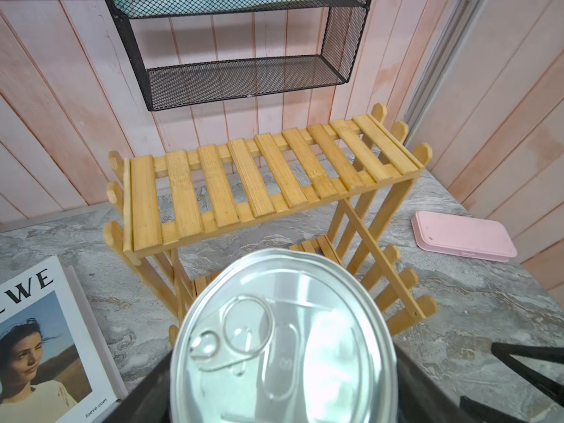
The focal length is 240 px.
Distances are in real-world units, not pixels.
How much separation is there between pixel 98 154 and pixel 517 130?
0.89 m

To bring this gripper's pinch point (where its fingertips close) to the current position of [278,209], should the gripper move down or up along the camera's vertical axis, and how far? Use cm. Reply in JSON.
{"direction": "up", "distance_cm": 5.4}

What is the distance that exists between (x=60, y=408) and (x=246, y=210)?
35.8 centimetres

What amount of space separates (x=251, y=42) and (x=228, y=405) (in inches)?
20.39

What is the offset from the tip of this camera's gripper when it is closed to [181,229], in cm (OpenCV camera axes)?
(-7.9, -3.9, 9.1)

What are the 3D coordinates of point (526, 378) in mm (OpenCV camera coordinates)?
(262, 167, 248)

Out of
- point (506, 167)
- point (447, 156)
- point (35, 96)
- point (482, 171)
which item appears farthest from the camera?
point (447, 156)

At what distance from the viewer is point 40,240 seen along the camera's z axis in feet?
1.57

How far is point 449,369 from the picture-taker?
38.3 centimetres

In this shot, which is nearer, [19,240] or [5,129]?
[5,129]

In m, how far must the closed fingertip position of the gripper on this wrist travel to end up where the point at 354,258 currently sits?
0.34

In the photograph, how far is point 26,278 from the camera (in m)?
0.39

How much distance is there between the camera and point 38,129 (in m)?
0.43

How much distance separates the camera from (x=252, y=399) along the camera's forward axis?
0.240 ft

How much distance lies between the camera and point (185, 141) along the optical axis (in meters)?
0.54

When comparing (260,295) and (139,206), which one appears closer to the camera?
(260,295)

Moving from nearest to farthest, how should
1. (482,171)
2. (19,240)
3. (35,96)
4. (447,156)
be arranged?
1. (35,96)
2. (19,240)
3. (482,171)
4. (447,156)

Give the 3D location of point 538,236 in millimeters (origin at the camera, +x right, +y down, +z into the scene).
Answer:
(570, 52, 521)

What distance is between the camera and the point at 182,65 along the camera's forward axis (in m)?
0.41

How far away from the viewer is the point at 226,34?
42.9 cm

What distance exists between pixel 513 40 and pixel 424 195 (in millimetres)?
332

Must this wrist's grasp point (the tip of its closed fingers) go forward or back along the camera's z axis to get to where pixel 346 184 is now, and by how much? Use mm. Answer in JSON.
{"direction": "forward", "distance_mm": 130}

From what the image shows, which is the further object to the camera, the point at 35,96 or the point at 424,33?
the point at 424,33

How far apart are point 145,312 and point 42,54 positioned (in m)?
0.41

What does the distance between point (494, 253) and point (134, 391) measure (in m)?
0.64

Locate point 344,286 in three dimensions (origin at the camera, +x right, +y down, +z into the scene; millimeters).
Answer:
(23, 27, 89)

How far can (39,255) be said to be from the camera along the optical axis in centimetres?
46.0
